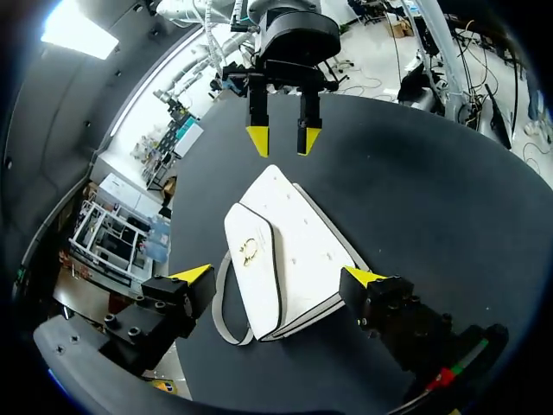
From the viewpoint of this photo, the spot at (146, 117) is 159 in away.
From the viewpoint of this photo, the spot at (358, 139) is 10 in away.
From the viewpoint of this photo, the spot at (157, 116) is 164 in away.
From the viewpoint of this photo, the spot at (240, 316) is 10 in away.
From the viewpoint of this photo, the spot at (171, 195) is 191 in away.
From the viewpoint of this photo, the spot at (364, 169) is 9 in away.
